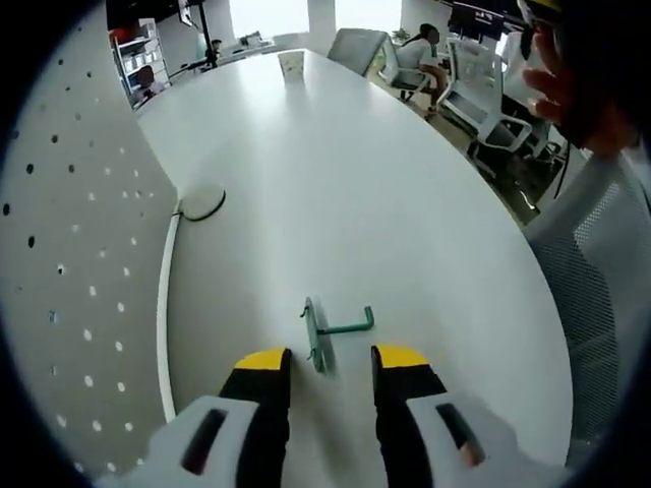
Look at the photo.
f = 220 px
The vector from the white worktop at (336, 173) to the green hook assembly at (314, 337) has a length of 6.1 inches.
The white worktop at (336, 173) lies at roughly 8.1 inches from the camera.
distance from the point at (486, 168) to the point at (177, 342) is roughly 71.6 inches
